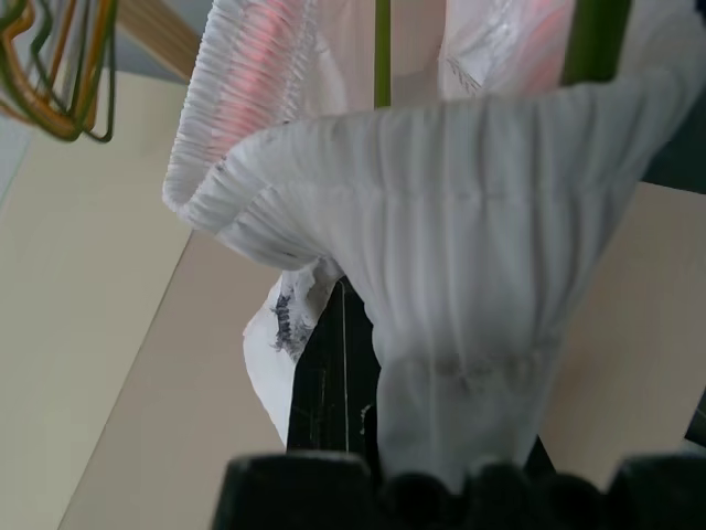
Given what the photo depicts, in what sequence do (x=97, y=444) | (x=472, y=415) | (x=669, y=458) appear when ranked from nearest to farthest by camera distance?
(x=669, y=458) → (x=472, y=415) → (x=97, y=444)

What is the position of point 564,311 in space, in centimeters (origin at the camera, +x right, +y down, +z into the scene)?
(4.7, 1.0, 9.4)

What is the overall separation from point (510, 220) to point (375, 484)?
2.27 inches

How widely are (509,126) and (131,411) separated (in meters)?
0.410

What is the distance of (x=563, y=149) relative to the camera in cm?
8.7

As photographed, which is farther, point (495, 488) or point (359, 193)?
point (359, 193)

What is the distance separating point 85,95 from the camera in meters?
0.281

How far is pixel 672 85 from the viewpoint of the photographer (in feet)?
0.308

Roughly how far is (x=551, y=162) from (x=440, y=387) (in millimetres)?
50

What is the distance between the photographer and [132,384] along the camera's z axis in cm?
39.7

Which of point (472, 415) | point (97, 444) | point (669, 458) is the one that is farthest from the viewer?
point (97, 444)

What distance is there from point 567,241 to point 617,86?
3.3cm

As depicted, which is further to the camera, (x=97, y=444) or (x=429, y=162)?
(x=97, y=444)

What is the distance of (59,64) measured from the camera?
0.885 ft

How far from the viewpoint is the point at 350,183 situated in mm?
92

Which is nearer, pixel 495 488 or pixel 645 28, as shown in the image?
pixel 495 488

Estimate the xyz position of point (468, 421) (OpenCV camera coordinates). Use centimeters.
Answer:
(2.2, 2.9, 8.0)

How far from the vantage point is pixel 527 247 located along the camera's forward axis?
0.296 feet

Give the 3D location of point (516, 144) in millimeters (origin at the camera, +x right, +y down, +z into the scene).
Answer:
(33, -24, 85)

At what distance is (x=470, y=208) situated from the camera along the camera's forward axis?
0.299ft

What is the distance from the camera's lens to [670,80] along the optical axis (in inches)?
3.71

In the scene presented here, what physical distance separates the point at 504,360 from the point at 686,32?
0.091m
